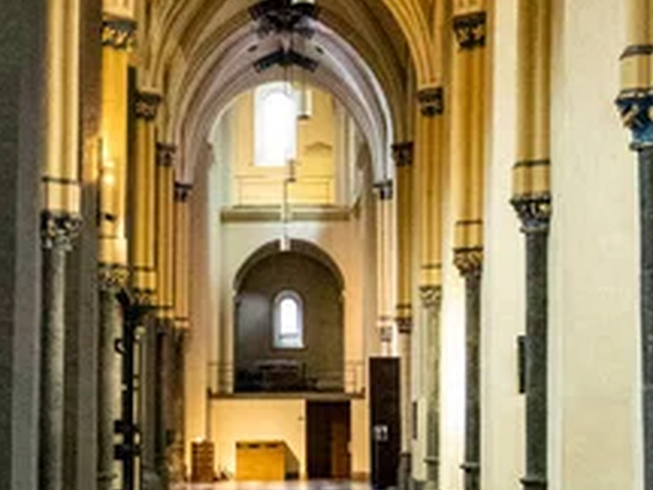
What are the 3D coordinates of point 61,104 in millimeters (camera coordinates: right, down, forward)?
(-2488, -1322, 13850)

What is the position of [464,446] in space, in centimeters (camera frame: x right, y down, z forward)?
(178, 260, 1928)

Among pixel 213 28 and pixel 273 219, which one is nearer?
pixel 213 28

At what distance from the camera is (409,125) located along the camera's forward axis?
94.8ft

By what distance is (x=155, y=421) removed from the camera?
90.8 feet

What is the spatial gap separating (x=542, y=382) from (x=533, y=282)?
3.11 ft

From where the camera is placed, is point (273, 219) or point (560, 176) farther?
point (273, 219)

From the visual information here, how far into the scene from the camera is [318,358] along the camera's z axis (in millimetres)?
43785

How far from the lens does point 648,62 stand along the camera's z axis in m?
9.10

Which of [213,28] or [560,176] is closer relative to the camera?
[560,176]

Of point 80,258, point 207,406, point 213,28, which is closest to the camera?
point 80,258

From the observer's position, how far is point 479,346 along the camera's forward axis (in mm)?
18023

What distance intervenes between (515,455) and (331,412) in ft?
77.0

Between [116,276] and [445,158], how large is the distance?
19.0 feet

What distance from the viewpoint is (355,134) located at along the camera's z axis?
4104cm

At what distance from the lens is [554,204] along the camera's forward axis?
44.4 ft

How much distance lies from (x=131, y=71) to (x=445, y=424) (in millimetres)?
7812

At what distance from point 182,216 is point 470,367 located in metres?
16.0

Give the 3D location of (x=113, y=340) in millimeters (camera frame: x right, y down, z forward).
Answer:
(-2869, 1280, 19851)

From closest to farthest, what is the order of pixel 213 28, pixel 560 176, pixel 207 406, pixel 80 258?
pixel 560 176
pixel 80 258
pixel 213 28
pixel 207 406

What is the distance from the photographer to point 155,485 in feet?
89.7

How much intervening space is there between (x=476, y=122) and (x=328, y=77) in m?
17.3

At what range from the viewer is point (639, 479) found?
30.7 feet
